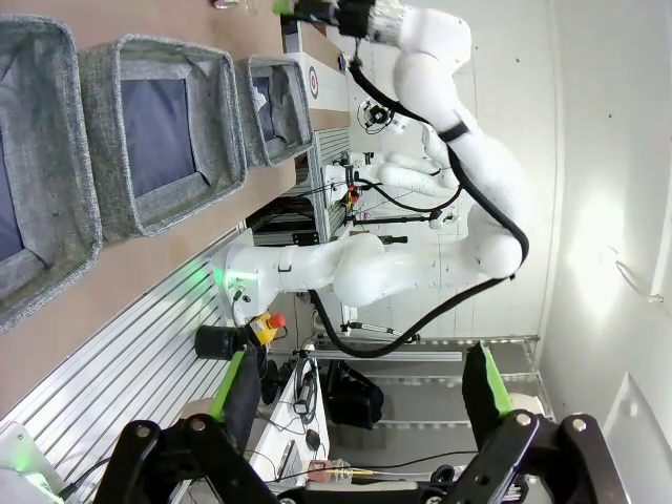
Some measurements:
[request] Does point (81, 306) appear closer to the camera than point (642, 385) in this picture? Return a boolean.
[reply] true
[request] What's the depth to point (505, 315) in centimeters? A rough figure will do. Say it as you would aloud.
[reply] three hundred ninety-one centimetres
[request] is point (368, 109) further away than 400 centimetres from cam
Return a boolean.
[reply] false
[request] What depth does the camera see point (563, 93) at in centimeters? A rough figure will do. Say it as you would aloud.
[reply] two hundred eighty-five centimetres
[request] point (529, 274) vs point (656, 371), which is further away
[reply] point (529, 274)
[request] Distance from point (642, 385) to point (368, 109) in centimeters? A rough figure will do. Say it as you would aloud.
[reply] two hundred thirty-four centimetres
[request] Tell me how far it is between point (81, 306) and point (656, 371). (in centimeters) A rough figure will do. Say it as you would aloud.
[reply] two hundred fifty-eight centimetres
